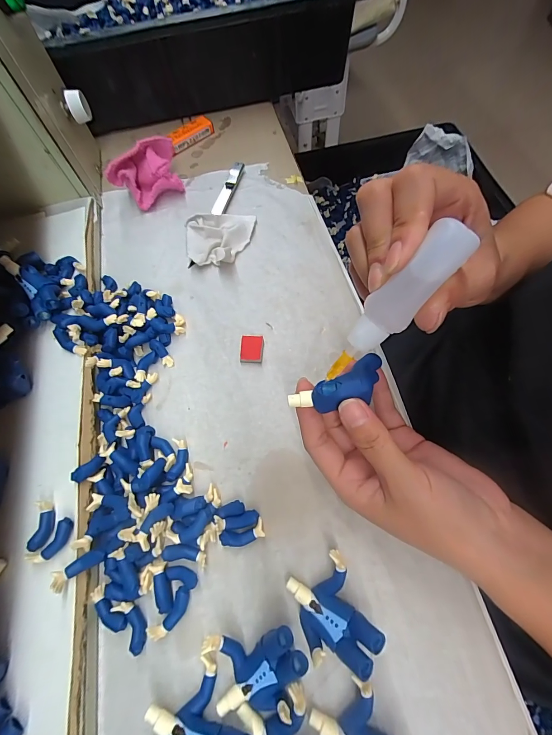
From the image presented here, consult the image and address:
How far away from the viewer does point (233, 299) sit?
11.58 inches

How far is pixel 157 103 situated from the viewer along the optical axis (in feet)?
1.272

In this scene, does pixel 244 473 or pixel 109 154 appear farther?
pixel 109 154

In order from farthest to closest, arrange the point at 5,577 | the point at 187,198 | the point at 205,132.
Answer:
1. the point at 205,132
2. the point at 187,198
3. the point at 5,577

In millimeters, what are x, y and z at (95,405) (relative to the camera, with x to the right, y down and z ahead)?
(-138, 29, 250)

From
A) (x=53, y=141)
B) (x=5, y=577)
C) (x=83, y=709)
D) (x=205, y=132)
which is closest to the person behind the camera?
(x=83, y=709)

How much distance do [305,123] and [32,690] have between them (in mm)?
1389

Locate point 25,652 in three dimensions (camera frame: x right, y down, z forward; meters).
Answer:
(-0.142, 0.161, 0.185)

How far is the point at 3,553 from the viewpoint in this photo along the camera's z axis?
20.6cm

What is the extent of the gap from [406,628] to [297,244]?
0.999 ft

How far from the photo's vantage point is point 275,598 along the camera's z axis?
0.201 metres

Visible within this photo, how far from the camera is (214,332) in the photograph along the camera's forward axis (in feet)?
0.923

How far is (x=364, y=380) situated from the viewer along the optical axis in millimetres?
175

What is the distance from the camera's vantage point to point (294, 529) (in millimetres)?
218

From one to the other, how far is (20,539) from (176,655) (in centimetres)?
12.2

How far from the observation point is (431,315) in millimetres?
142

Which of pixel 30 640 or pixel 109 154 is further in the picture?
pixel 109 154

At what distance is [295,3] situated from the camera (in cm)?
32.5

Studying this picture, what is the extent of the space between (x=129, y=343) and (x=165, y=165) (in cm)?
19.4

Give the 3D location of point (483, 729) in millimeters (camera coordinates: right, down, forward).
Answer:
(109, 191, 172)

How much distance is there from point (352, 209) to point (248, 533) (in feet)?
2.057

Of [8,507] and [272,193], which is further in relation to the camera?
[272,193]

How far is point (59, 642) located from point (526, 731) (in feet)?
0.845
